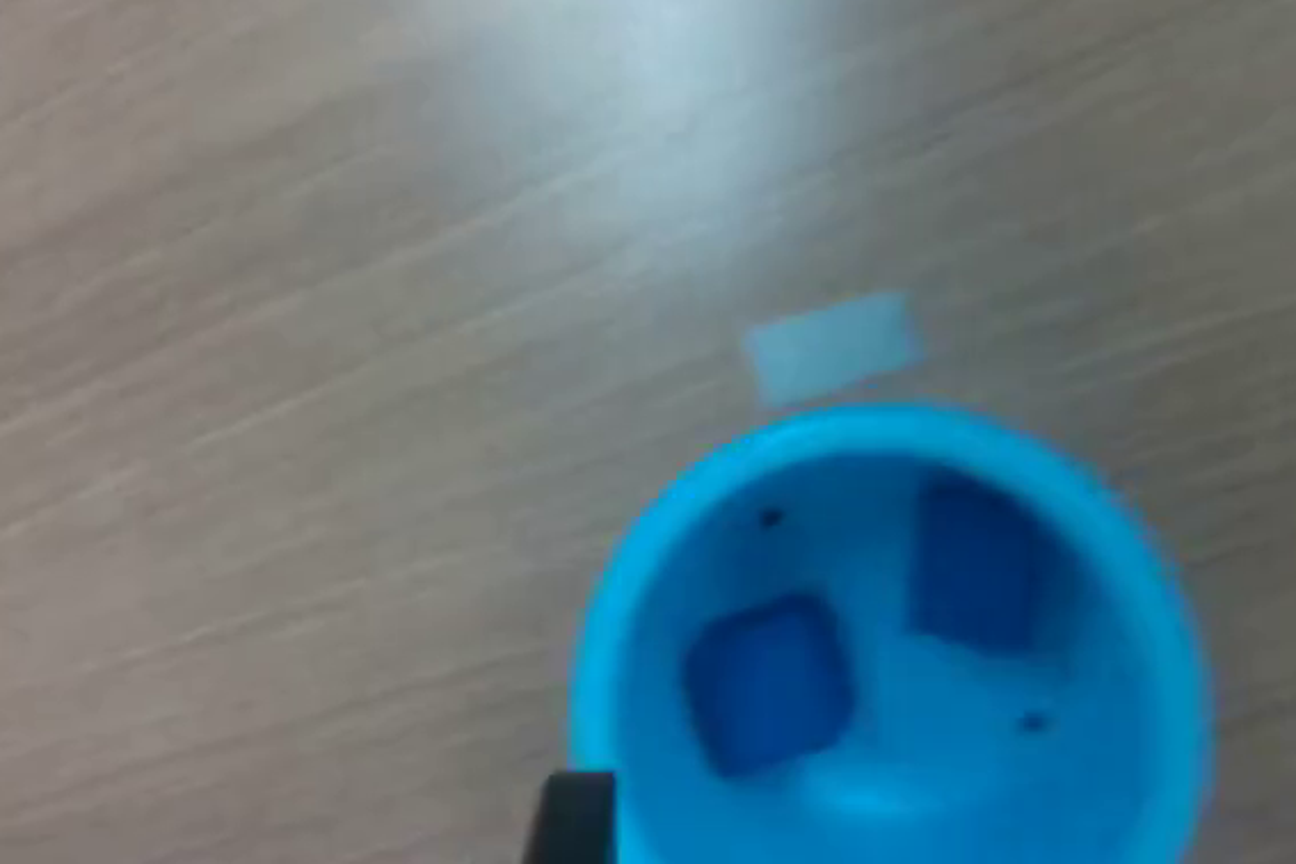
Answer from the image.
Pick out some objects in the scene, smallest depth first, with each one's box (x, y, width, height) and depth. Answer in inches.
blue cube: [683, 594, 172, 183], 11.0 in
blue bowl: [569, 407, 642, 457], 11.4 in
light blue tape piece: [743, 293, 180, 114], 11.6 in

